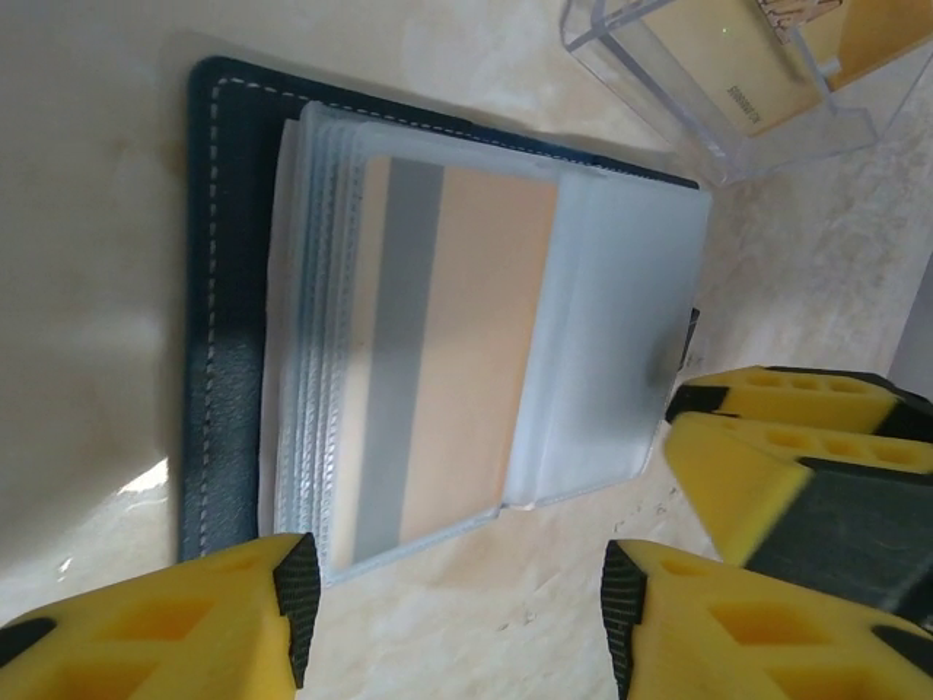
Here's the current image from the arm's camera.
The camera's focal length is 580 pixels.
Which way, left or right in the image, would the tan-orange credit card at (467, 336) be shoved if the frosted sleeves at (613, 336) were pushed straight into it?
Left.
If a hand at the photo's centre retreats from the frosted sleeves at (613, 336), does it go right or left?
Left.
